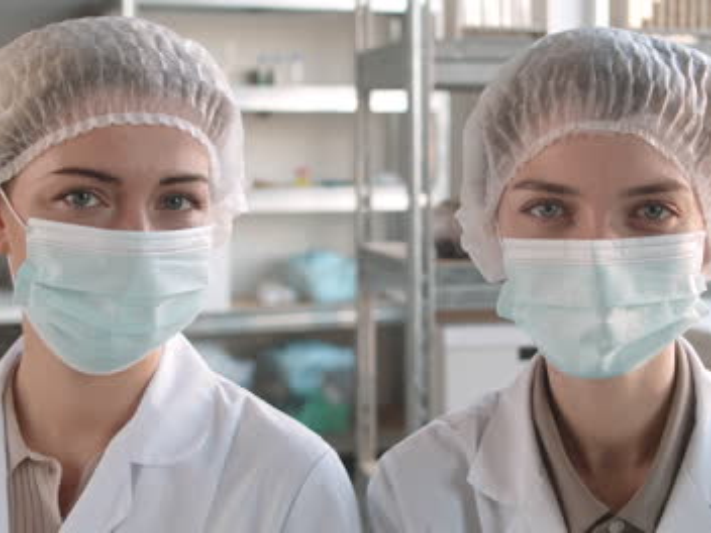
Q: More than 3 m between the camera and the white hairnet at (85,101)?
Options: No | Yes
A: No
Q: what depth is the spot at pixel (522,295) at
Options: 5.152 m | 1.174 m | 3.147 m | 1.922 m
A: 1.174 m
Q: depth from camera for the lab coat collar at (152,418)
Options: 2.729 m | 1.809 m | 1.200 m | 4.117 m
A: 1.200 m
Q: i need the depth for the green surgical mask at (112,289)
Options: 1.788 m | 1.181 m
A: 1.181 m
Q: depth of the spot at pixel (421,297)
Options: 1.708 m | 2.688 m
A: 1.708 m
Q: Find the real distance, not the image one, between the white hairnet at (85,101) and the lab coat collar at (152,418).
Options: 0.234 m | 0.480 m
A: 0.234 m
